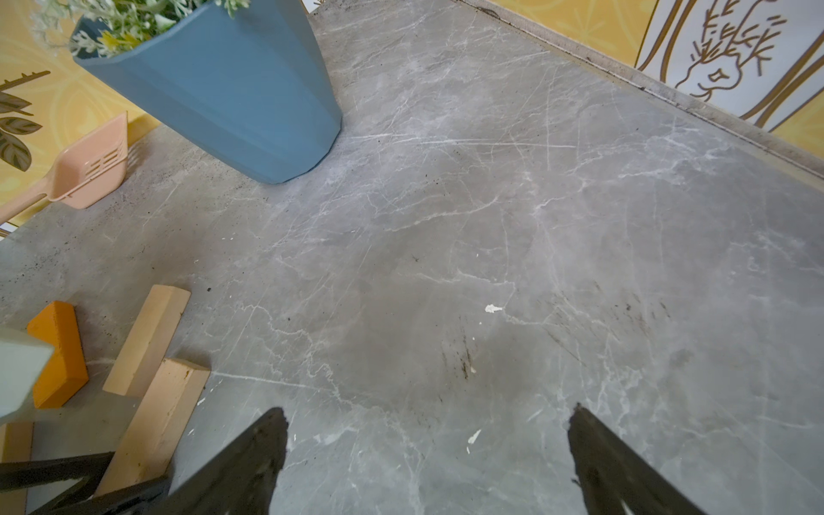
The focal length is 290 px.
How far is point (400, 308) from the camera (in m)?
0.20
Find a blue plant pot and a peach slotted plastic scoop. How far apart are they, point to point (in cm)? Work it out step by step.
Blue plant pot: pixel (230, 79), depth: about 17.4 cm
Peach slotted plastic scoop: pixel (87, 174), depth: about 32.5 cm
Gap in the image plane: about 26.0 cm
Depth gap = 32.5 - 17.4 = 15.1 cm
Distance = sqrt(gap in the image plane^2 + depth gap^2) = sqrt(26.0^2 + 15.1^2) = 30.1 cm
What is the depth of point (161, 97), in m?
0.17
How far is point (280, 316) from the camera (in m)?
0.21
